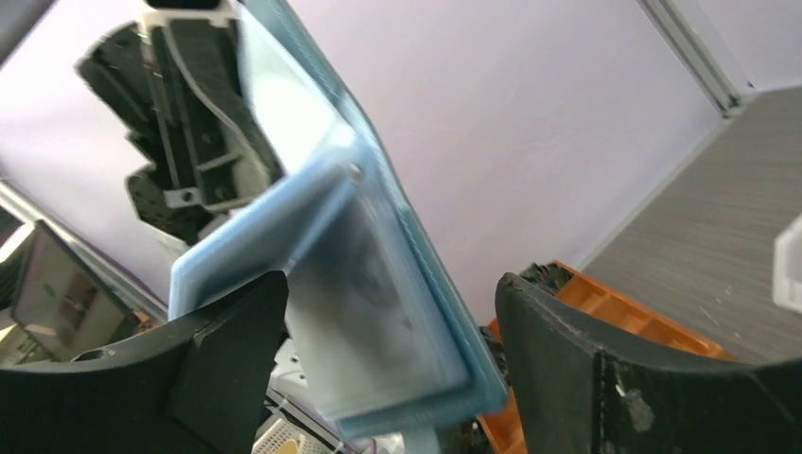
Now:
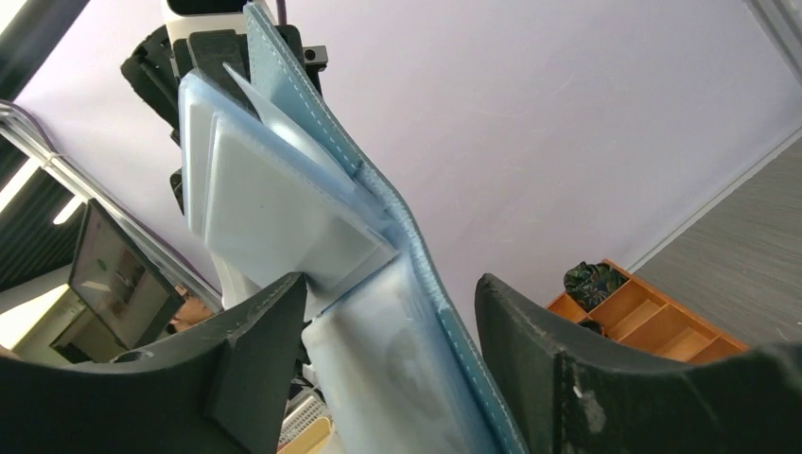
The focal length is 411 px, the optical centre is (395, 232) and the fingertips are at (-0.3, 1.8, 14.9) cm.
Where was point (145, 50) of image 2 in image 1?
[102, 51]
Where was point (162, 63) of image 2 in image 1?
[119, 64]
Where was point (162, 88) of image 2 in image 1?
[119, 88]
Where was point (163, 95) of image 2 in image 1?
[120, 95]
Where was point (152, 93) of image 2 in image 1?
[110, 93]
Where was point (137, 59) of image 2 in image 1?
[94, 59]
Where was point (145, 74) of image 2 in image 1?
[102, 74]
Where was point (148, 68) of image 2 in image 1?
[105, 69]
